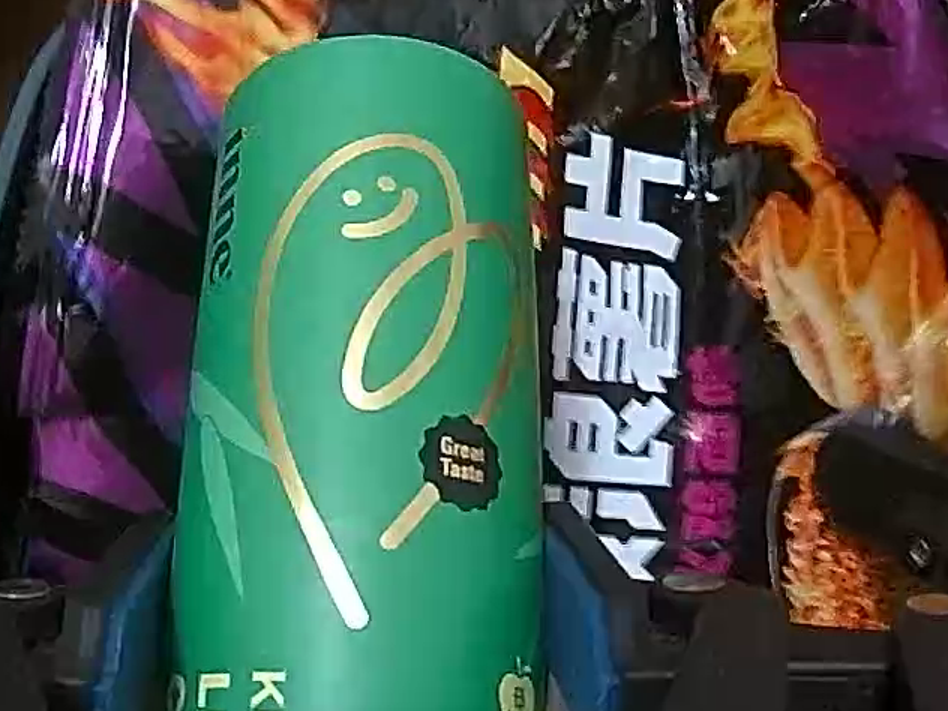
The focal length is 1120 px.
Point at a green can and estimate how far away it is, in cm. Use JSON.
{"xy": [354, 690], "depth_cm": 10.8}
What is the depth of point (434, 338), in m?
0.128
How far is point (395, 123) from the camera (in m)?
0.141
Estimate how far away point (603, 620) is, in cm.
10.3
